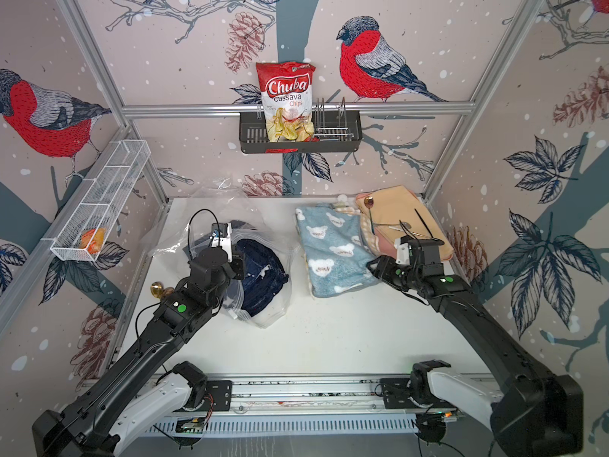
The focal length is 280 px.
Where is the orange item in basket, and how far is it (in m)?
(93, 239), 0.675 m
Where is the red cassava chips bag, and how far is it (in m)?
(285, 86), 0.831 m
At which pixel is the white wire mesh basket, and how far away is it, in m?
(84, 230), 0.725 m
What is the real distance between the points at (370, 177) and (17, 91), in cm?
116.0
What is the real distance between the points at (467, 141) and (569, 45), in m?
0.393
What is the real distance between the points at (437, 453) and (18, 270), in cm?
105.4
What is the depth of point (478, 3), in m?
0.750
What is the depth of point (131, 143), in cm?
102.4
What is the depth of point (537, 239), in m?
0.745
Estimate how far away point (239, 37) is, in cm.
81.8
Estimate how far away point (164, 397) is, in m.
0.573
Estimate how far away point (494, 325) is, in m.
0.492
